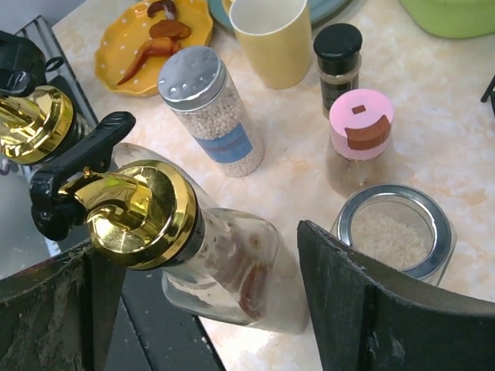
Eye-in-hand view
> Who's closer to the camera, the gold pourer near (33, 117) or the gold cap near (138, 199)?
gold cap
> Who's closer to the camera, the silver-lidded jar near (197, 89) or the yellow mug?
silver-lidded jar
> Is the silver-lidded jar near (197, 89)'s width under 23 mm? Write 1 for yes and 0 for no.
0
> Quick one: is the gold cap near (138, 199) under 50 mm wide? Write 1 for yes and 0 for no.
1
